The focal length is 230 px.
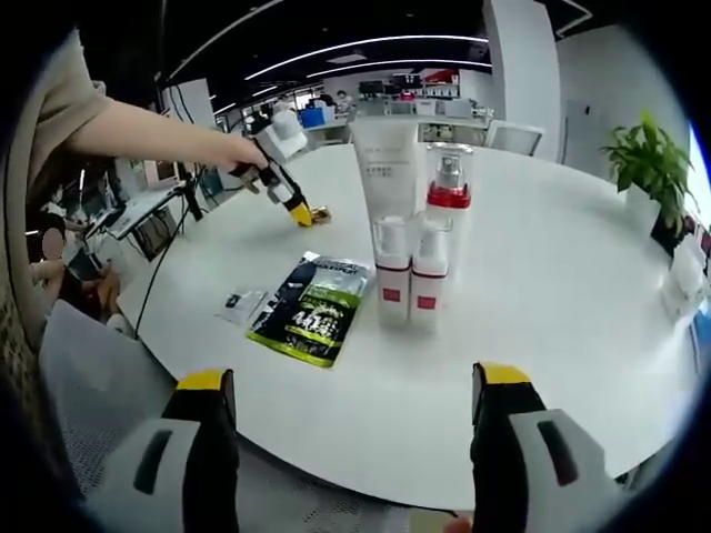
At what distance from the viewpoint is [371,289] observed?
0.284 metres

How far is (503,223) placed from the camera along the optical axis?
360 millimetres

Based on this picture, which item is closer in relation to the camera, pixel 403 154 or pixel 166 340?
pixel 403 154

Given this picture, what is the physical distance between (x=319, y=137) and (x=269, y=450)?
2.973 meters

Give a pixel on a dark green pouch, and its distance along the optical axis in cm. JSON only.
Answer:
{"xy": [311, 305], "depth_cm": 27.0}

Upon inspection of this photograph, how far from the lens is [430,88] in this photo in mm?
3552

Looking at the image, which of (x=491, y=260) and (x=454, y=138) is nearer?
(x=491, y=260)

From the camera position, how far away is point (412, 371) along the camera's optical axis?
194mm

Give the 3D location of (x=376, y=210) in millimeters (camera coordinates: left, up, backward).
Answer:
(-22, 54, -219)

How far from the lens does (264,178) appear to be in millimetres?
338

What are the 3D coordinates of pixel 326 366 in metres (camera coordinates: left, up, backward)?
(0.026, -0.097, -0.210)

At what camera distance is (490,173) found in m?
0.569

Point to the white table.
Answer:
(578, 289)

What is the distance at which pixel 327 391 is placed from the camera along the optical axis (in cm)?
19.0

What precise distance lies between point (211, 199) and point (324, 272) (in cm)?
381.2

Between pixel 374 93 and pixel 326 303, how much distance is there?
518.9 centimetres

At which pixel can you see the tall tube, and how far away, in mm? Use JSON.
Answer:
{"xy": [387, 167], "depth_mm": 191}

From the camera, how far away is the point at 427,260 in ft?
0.548

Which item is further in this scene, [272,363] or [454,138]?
[454,138]

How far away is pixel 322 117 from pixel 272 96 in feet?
9.851
